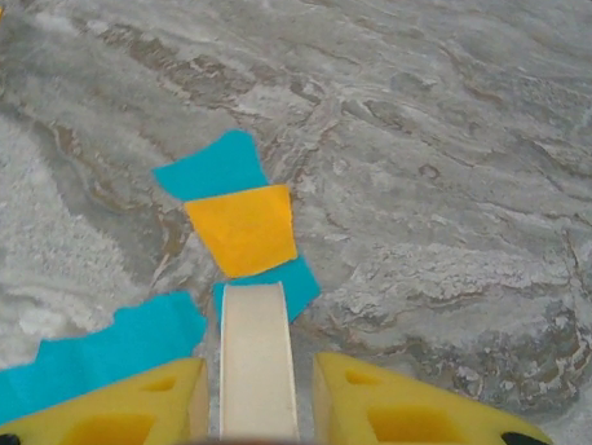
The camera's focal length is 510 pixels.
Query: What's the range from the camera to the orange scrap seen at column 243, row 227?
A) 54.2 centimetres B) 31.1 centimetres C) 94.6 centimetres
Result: B)
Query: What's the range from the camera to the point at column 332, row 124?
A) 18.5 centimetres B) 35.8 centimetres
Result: B)
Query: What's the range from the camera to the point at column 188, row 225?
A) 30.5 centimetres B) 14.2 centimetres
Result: A)
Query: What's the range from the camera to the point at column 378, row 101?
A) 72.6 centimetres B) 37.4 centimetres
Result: B)
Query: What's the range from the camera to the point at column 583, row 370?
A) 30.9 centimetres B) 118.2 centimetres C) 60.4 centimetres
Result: A)
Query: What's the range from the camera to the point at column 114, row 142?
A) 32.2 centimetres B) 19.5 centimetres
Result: A)
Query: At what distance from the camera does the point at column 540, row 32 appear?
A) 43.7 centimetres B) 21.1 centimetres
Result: A)
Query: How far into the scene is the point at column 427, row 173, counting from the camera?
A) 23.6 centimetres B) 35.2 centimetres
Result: B)
